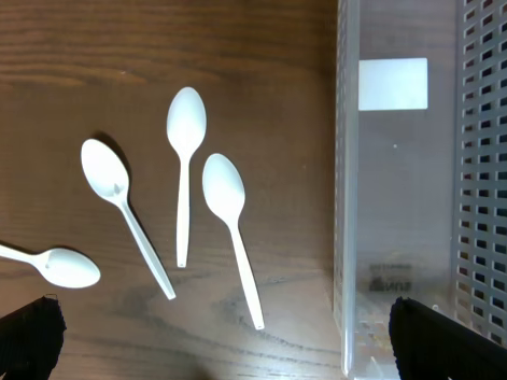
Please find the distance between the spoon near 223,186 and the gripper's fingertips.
0.234 m.
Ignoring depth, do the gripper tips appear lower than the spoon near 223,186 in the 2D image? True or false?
True.
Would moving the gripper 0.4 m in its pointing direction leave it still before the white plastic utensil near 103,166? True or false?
False.
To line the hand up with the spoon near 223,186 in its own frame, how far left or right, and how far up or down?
0.001 m to the right, then 0.065 m down.
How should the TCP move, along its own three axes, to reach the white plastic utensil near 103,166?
0.110 m to the left, then 0.048 m down, then 0.232 m forward.
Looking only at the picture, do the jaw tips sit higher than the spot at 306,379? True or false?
True.
